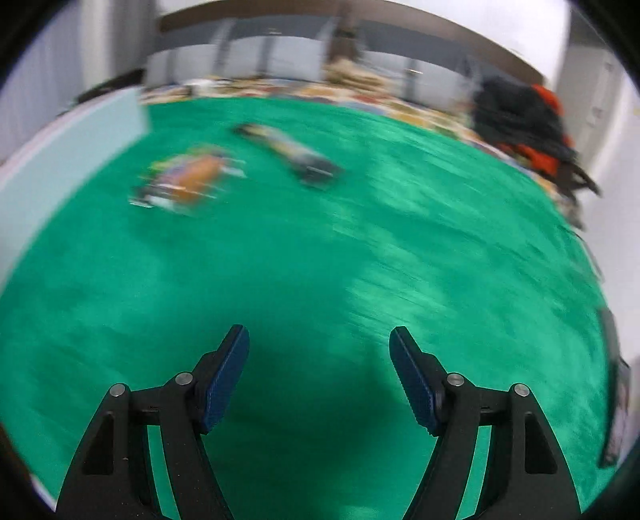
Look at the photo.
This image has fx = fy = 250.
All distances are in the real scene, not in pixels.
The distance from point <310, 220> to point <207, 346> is 12.0 cm.
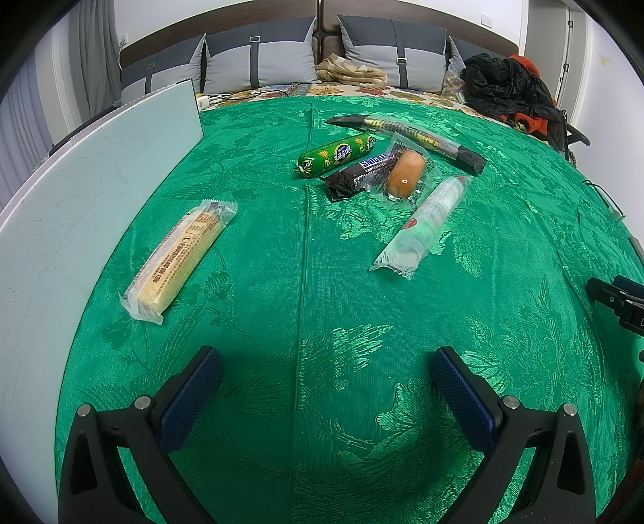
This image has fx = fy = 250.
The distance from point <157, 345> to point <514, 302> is 22.5 cm.
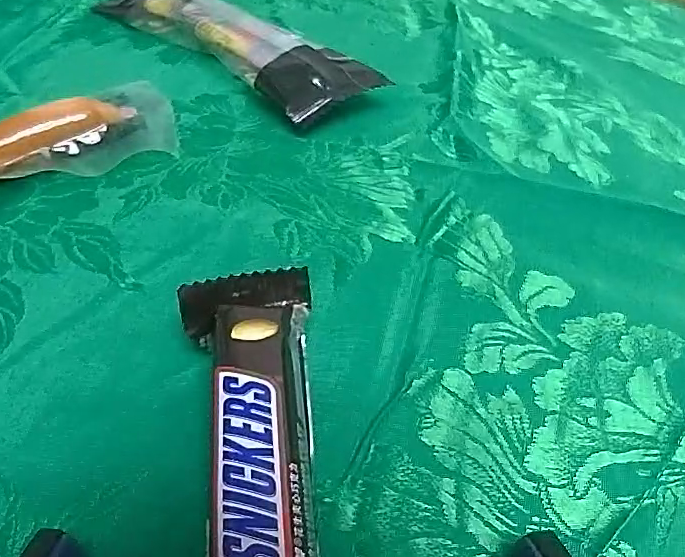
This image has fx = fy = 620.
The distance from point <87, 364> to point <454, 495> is 9.5 cm.
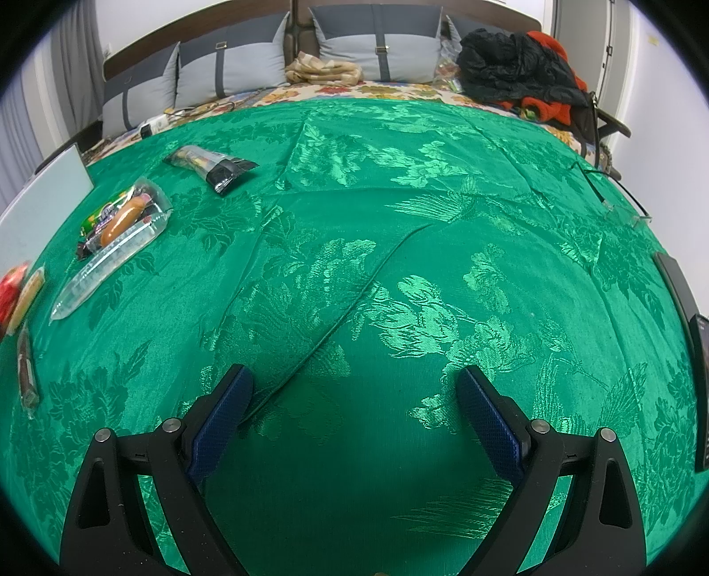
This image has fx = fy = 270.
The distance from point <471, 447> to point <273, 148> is 31.9 cm.
